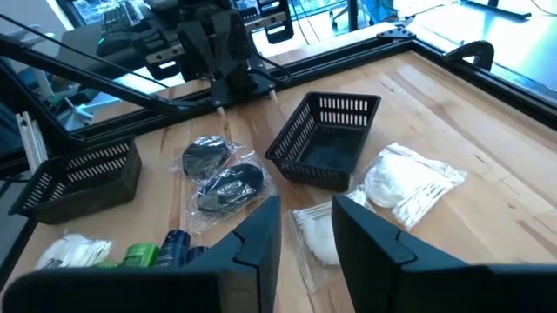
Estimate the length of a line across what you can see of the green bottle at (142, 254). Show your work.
True span ≈ 3.5 cm
Opposite edges: (126, 254), (157, 254)
Span in pixels = 157 − 126 = 31 px
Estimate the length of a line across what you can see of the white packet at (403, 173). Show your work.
True span ≈ 8.5 cm
Opposite edges: (378, 154), (436, 200)
Span in pixels = √((436 − 378)² + (200 − 154)²) = 74 px
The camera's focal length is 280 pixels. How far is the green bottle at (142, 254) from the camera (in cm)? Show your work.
Depth = focal length × true span ÷ span in pixels = 280 × 3.5 ÷ 31 = 31.6 cm
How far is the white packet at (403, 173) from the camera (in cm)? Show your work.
Depth = focal length × true span ÷ span in pixels = 280 × 8.5 ÷ 74 = 32.2 cm
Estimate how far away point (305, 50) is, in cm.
65.7
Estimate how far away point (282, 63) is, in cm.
62.8
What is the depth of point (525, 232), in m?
0.271
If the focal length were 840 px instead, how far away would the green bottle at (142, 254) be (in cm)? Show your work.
Depth = focal length × true span ÷ span in pixels = 840 × 3.5 ÷ 31 = 94.8 cm
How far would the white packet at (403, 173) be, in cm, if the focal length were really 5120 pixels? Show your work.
Depth = focal length × true span ÷ span in pixels = 5120 × 8.5 ÷ 74 = 588.1 cm
